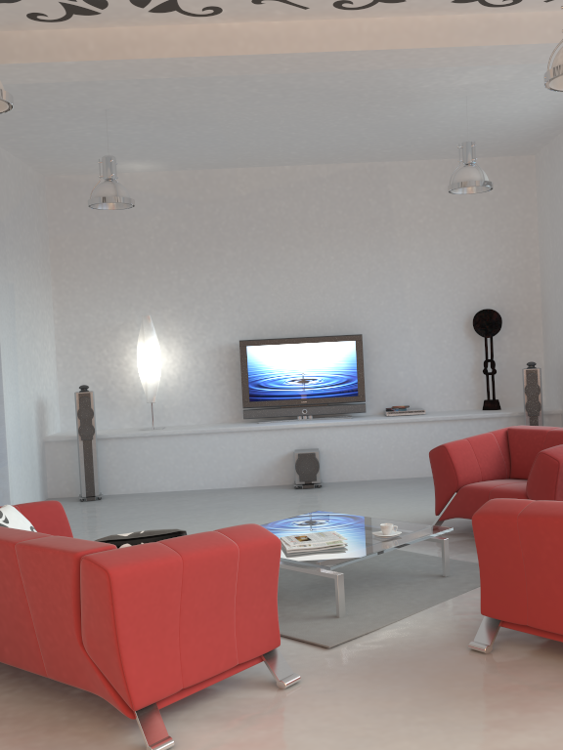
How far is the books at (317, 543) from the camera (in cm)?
507.7
